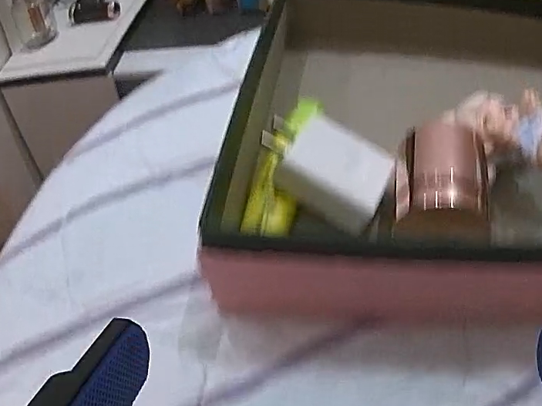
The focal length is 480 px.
1. I'd like to know the width of the white charger block at pixel (331, 170).
0.050 metres.
2. Depth to the white charger block at pixel (331, 170), please.
0.223 metres.
